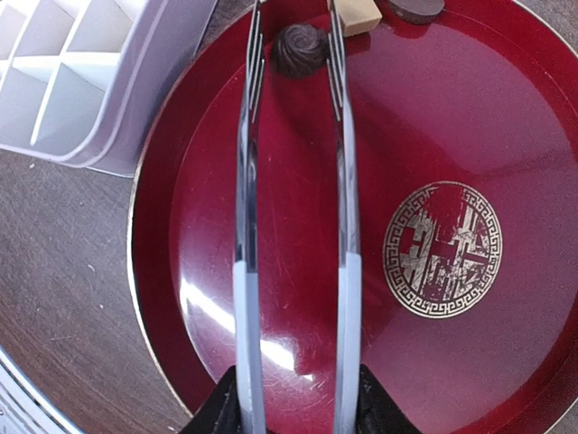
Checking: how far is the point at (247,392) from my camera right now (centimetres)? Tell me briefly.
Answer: From the lens, the point at (247,392) is about 6.8 cm away.
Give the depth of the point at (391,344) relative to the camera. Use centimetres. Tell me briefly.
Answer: The camera sees the point at (391,344) at a depth of 14.2 cm.
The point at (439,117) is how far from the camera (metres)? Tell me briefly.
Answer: The camera is separated from the point at (439,117) by 0.139 m.
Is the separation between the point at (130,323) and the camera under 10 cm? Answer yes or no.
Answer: no
